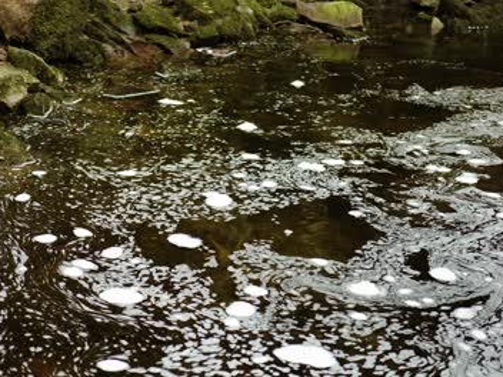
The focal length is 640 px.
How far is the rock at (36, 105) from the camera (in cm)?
753.5
